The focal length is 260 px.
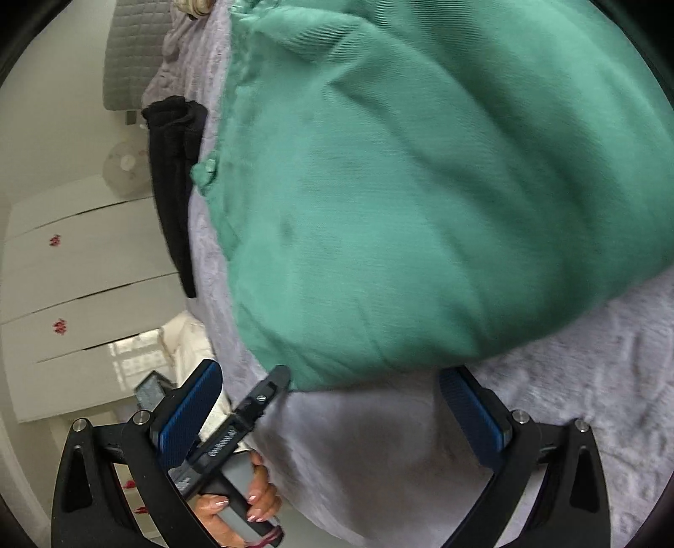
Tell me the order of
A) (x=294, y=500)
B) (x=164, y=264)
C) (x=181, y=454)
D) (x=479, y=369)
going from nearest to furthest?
1. (x=181, y=454)
2. (x=479, y=369)
3. (x=294, y=500)
4. (x=164, y=264)

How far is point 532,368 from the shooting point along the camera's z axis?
0.254 ft

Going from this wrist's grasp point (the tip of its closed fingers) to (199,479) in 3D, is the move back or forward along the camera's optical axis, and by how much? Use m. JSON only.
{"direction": "forward", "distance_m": 0.036}

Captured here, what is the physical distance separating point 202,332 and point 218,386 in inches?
21.54

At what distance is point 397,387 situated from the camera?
14.1cm

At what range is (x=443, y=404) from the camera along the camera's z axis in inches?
4.59

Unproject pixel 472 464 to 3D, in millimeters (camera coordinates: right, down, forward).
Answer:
(75, 97, 103)

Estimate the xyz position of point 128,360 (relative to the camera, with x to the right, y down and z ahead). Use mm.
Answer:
(-1349, 476, 1253)

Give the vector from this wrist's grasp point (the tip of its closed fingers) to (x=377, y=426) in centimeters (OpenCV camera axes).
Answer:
(2.8, 6.1, 3.2)

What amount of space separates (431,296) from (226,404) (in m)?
0.562

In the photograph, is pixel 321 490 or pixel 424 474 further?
pixel 321 490

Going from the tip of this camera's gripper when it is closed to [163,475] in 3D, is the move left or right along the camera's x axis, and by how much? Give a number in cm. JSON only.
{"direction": "left", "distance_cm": 4.4}

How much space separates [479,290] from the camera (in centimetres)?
6.8

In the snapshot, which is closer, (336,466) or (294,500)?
(336,466)

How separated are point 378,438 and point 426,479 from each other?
0.155 ft

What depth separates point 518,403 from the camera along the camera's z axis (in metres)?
0.083

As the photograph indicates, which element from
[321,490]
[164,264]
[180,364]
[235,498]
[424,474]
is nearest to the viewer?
[424,474]

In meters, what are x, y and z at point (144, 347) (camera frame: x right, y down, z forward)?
(-1.254, 0.394, 1.344)

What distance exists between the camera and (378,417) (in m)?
0.159

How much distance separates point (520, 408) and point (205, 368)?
0.137m

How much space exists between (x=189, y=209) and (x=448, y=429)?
481mm

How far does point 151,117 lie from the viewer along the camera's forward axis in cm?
30.6

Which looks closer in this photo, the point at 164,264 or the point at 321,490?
the point at 321,490

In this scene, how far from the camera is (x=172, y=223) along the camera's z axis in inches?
16.13

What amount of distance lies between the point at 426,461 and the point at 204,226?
1.344 ft

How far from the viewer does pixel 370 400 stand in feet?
0.531

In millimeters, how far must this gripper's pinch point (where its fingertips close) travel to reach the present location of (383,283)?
56
